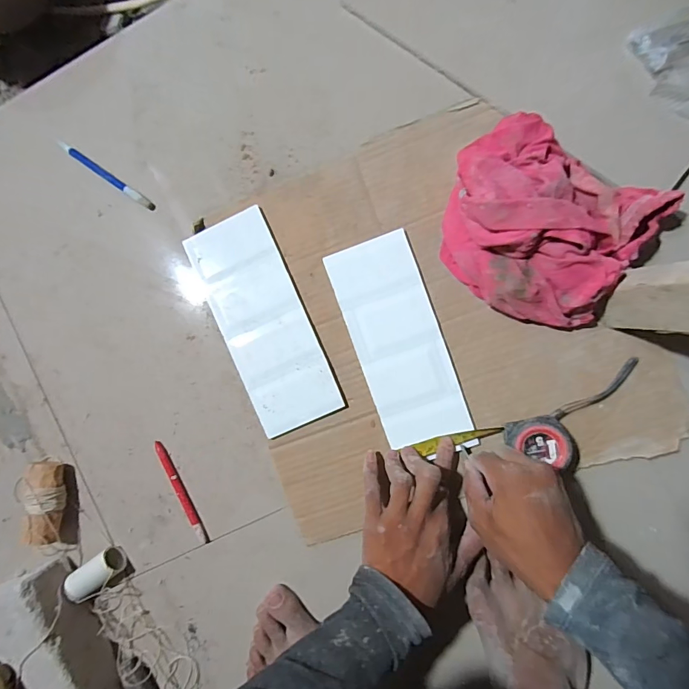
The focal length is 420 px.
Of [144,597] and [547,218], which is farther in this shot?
[144,597]

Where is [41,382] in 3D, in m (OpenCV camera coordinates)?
(-0.380, 0.048, 0.504)

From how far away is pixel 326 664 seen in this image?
324mm

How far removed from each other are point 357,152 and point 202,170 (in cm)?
18.1

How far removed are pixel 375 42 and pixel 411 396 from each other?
1.306ft

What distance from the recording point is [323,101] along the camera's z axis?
49.4cm

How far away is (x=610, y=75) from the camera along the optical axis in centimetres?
46.3

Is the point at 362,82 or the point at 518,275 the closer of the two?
the point at 518,275

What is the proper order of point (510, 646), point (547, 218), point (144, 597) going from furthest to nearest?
1. point (144, 597)
2. point (510, 646)
3. point (547, 218)

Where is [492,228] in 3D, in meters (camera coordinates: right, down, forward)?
(0.136, -0.106, 0.401)

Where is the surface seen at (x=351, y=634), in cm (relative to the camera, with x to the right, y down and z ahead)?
(0.6, 24.9, 34.4)

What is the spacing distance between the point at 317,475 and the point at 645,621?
305 mm

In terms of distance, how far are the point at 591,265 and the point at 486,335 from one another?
0.387 ft

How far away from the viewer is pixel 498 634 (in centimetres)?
41.7

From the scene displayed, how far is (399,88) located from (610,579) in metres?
0.51

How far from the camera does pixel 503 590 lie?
1.439 ft

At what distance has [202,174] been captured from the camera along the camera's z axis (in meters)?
0.49

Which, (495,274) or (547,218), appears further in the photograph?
(495,274)

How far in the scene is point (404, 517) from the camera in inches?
15.84

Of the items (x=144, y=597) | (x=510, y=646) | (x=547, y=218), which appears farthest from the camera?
(x=144, y=597)

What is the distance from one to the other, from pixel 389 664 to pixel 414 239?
41.2 centimetres

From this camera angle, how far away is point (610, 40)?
0.47 metres

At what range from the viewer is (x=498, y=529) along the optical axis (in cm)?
35.7
